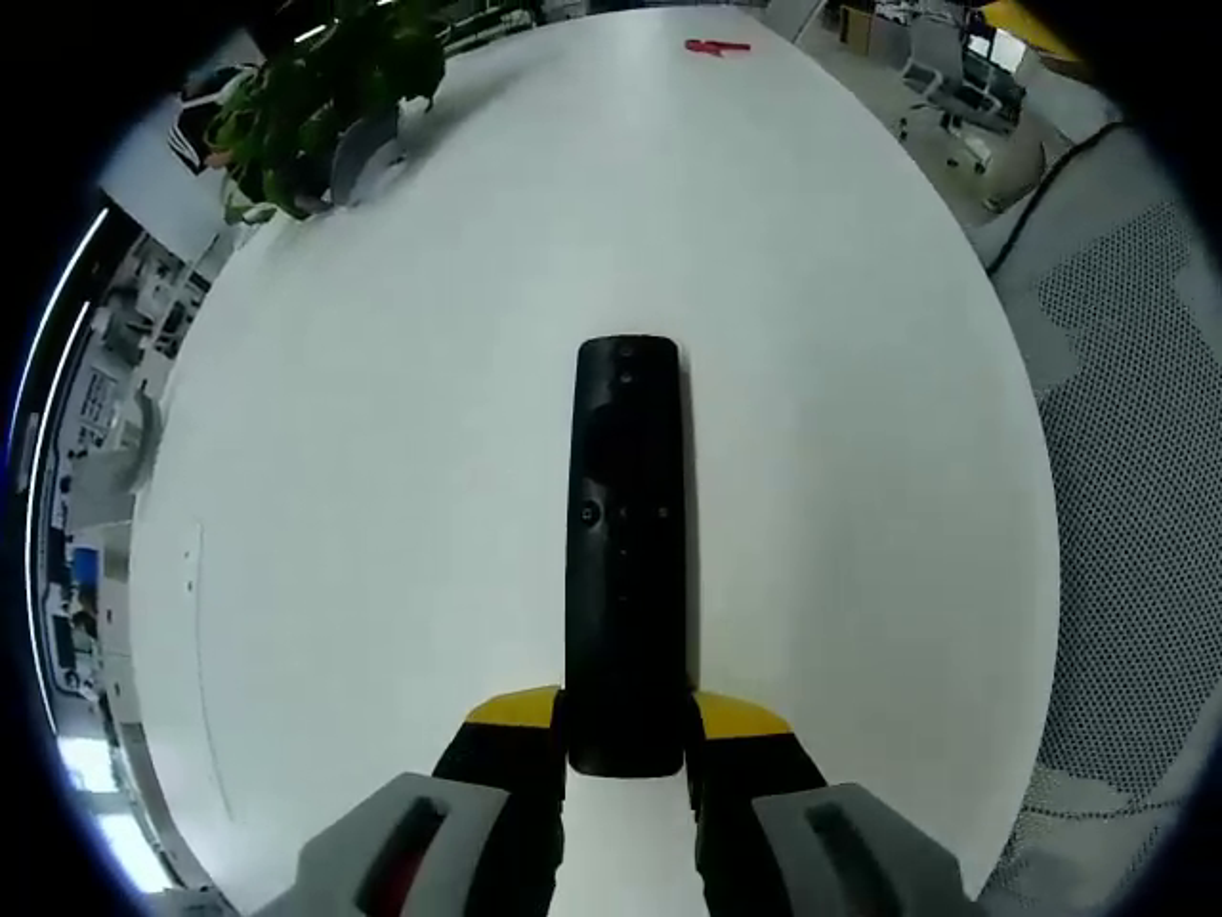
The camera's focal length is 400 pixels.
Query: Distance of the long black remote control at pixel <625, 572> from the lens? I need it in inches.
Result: 4.6
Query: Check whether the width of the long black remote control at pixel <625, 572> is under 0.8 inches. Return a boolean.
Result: false
